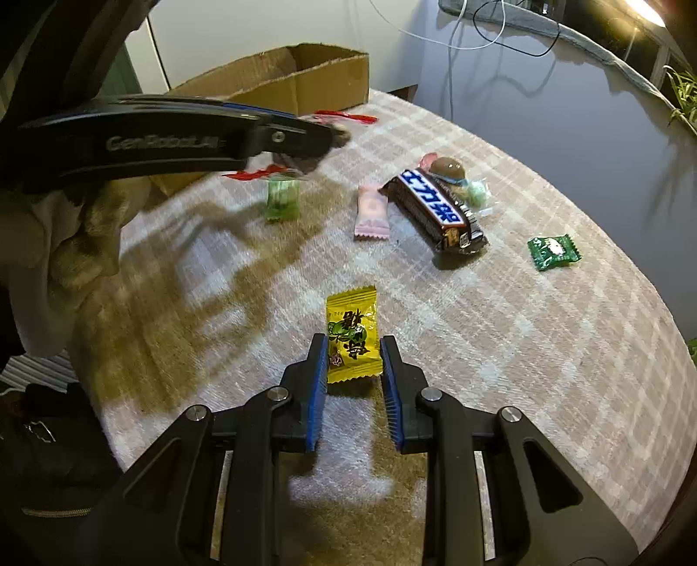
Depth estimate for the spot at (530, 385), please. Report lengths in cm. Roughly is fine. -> 12 cm
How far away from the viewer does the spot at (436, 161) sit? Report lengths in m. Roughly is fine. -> 0.18 m
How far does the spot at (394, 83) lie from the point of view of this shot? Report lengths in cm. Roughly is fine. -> 56 cm
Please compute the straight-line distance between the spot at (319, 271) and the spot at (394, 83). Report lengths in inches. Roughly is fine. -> 26 in
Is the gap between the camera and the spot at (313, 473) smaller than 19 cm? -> Yes
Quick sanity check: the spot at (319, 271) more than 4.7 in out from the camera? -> Yes
